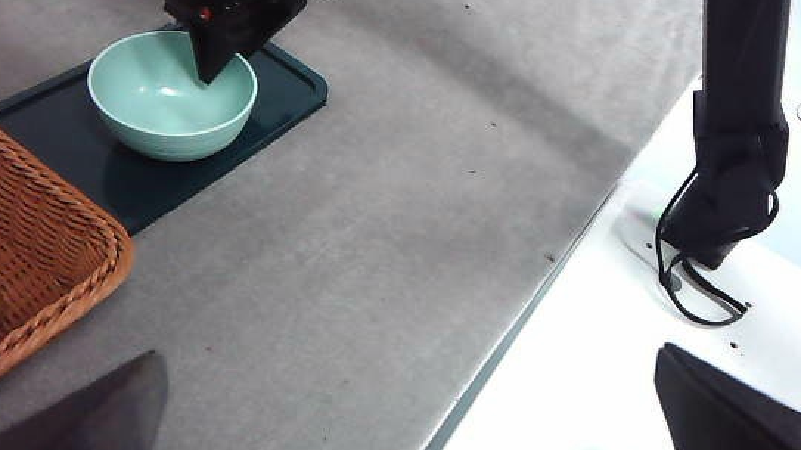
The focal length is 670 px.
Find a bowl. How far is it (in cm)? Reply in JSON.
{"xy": [148, 93], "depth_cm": 55.5}
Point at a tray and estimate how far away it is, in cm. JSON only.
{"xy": [53, 118], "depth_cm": 53.6}
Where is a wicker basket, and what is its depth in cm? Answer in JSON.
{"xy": [53, 251], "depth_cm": 43.0}
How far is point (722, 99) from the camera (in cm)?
51.1
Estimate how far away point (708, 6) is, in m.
0.47
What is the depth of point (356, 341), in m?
0.47
